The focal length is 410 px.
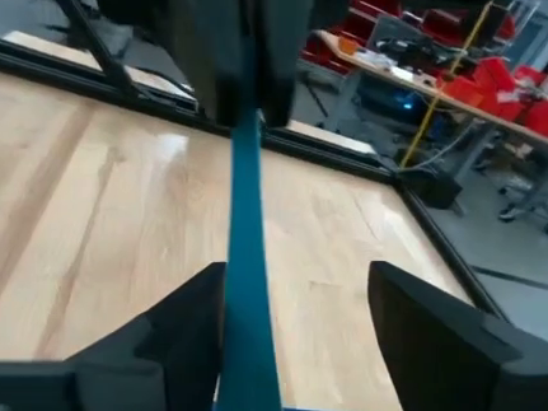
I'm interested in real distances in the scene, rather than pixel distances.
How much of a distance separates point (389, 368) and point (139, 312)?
0.285 m

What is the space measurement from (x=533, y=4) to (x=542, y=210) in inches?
92.46

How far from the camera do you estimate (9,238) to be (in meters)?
0.343

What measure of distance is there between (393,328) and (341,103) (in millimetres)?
2876

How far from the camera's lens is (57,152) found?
467mm

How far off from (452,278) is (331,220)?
0.187 m

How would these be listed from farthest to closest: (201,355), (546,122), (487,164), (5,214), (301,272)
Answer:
1. (487,164)
2. (546,122)
3. (301,272)
4. (5,214)
5. (201,355)

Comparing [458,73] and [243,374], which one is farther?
[458,73]

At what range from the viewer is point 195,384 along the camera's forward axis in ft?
0.236

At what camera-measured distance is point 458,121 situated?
343.0cm

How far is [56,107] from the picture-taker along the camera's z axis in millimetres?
544

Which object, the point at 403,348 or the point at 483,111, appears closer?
the point at 403,348

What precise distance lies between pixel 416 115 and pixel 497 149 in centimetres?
108.5

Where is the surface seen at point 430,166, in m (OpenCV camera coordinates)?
(1.117, -0.282, 2.997)

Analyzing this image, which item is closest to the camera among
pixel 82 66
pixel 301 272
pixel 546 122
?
pixel 301 272

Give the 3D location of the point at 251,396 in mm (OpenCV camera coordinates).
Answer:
(-5, 40, 86)

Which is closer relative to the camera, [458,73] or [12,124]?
[12,124]

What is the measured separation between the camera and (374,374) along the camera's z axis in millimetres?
387

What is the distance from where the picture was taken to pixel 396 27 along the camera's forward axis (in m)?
2.561

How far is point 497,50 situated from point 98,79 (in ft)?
14.117

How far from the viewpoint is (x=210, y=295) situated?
82 mm

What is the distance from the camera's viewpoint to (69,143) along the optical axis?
49.0cm

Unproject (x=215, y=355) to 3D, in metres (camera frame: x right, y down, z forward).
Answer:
(-0.012, 0.031, 0.086)
